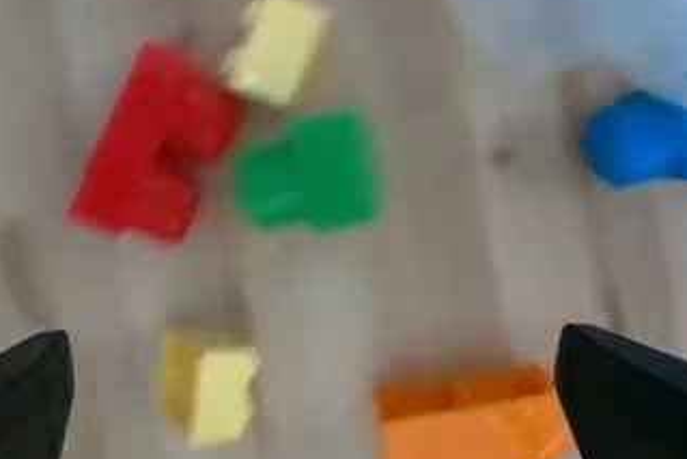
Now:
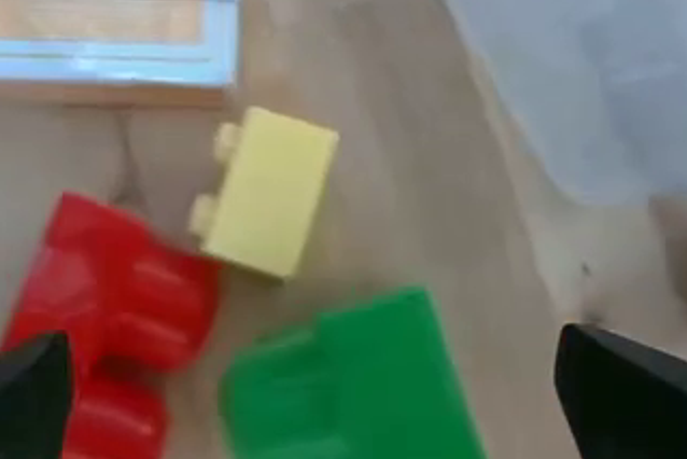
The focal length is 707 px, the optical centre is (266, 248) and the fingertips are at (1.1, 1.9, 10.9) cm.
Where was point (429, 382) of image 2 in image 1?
[349, 162]
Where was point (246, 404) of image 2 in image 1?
[247, 179]
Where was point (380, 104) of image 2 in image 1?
out of view
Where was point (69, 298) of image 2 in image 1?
[145, 110]
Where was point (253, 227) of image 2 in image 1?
[263, 75]
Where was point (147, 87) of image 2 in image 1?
out of view
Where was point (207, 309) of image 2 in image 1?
[232, 122]
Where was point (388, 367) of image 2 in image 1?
[327, 153]
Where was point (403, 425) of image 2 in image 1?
[330, 182]
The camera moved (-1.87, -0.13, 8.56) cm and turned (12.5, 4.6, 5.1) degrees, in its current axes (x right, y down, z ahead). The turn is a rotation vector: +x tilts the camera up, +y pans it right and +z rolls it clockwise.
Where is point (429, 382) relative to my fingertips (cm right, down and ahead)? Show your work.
Same point in image 1: (349, 162)
Lens distortion: small
With the camera's turn undone = (349, 162) rotated by (-12.5, -4.6, -5.1) degrees = (291, 312)
Shift in x = 291 - 429 = -138 px
Pixels from centre = 291 - 266 = 25 px
Depth = (focal length * move right - pixels from centre * move ahead) / shift = (707 * (-1.87) - 25 * 8.56) / (-138) = (-1322.09 - 214) / (-138) = -1536.09 / (-138) = 11.1 cm
Right of the camera = (x - centre x) * depth / focal length = (429 - 266) * 11.1 / 707 = 2.6 cm
Down from the camera = (y - centre y) * depth / focal length = (382 - 248) * 11.1 / 707 = 2.1 cm
From the fingertips = (right, down, depth) - fingertips = (2.6, 2.1, 11.1) - (1.1, 1.9, 10.9) = (1.5, 0.2, 0.2) cm
Would the fingertips close on that exact spot? yes
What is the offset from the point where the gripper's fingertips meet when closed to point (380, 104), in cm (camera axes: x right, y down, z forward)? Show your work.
Same point in image 1: out of view, so can't triangulate
Depth by eye: about 17.7 cm
Right of the camera = (x - centre x) * depth / focal length = (380 - 266) * 17.7 / 707 = 2.9 cm
Down from the camera = (y - centre y) * depth / focal length = (104 - 248) * 17.7 / 707 = -3.6 cm
From the fingertips = (right, down, depth) - fingertips = (2.9, -3.6, 17.7) - (1.1, 1.9, 10.9) = (1.8, -5.5, 6.8) cm
Would the fingertips close on that exact spot? no
